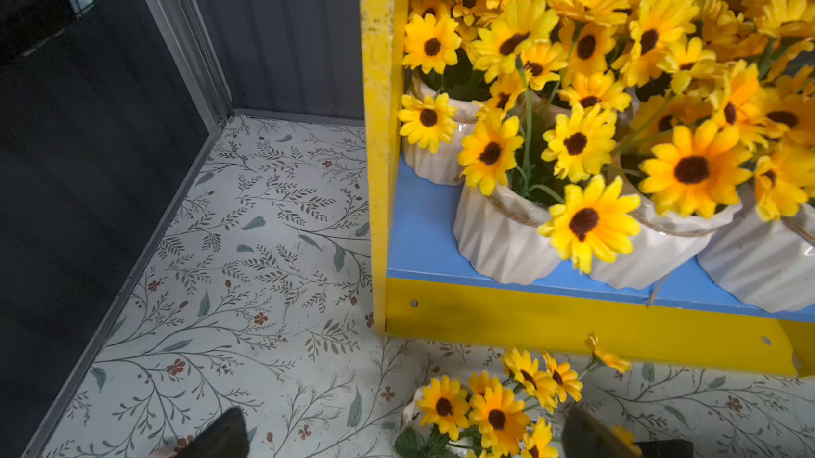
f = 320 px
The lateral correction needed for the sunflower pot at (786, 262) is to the right.
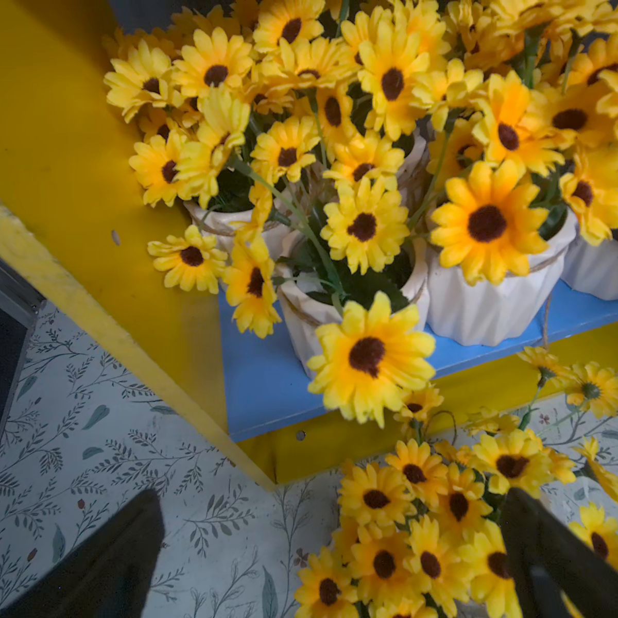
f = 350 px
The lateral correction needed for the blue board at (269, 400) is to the left.
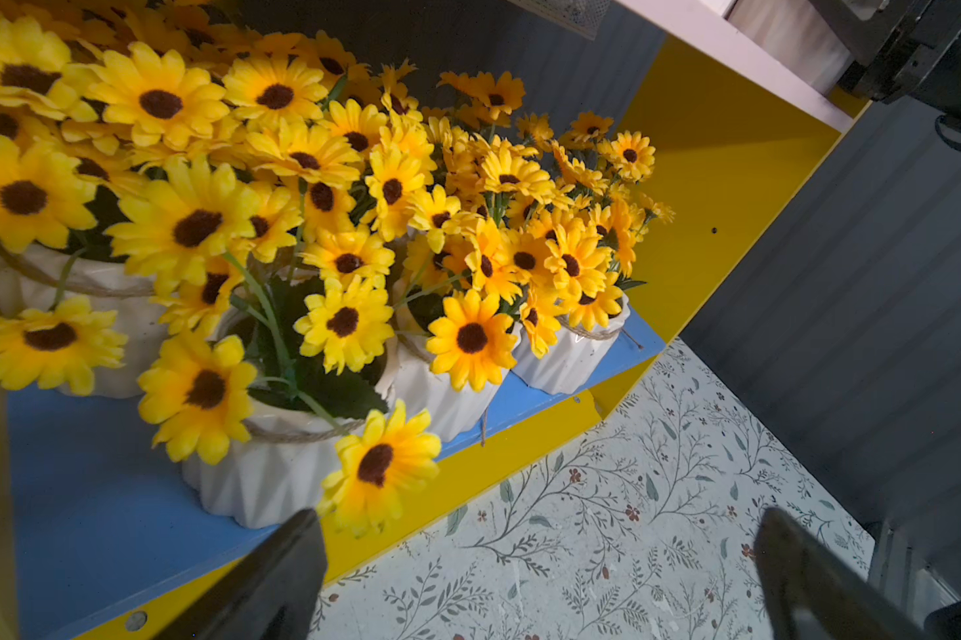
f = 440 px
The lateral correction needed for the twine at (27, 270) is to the left.
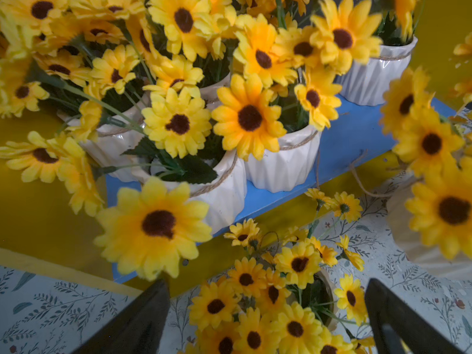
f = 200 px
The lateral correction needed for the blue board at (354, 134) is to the right.
